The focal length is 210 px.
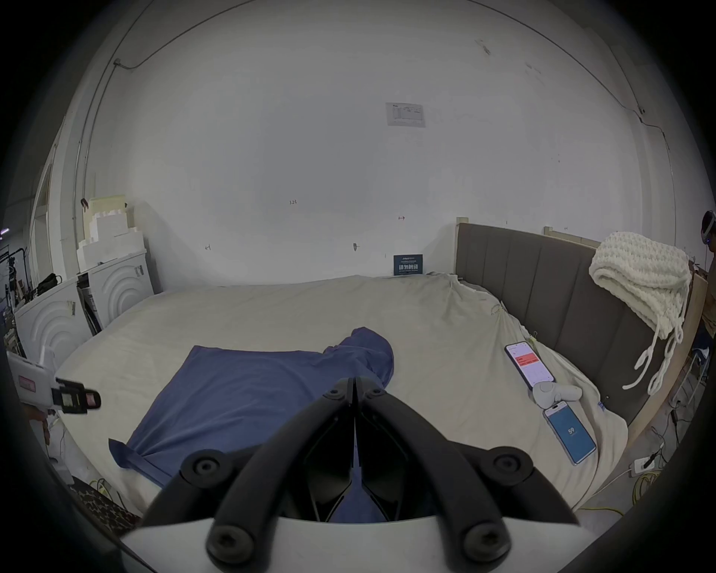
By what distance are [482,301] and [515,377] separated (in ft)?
1.24

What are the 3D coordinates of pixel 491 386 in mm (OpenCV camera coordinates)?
(296, 220, 378)

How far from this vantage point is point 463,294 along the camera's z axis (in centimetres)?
81.4

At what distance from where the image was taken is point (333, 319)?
724mm

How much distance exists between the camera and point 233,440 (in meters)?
0.28

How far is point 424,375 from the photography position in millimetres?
447

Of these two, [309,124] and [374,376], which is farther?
[309,124]

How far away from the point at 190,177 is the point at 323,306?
1288 mm

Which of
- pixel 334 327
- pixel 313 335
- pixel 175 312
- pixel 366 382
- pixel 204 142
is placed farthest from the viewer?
pixel 204 142

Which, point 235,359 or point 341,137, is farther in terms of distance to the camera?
point 341,137

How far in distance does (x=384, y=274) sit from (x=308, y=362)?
2.759 feet

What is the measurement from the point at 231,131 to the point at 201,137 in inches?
10.12

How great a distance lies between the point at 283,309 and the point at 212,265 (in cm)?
81.2

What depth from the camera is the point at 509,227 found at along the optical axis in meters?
1.15

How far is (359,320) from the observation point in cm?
70.7

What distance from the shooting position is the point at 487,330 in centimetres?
56.5

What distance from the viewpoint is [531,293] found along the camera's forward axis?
1.683ft

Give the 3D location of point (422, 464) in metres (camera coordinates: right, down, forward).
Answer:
(0.018, 0.049, 0.044)

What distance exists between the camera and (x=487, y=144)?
38.45 inches

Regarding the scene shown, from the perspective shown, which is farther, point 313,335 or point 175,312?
point 175,312

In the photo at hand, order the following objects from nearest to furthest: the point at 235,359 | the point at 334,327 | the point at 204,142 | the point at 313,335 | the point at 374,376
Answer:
the point at 374,376, the point at 235,359, the point at 313,335, the point at 334,327, the point at 204,142

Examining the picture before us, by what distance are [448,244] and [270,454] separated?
1318 millimetres

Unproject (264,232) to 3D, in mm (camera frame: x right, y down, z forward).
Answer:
(-554, -323, 1152)
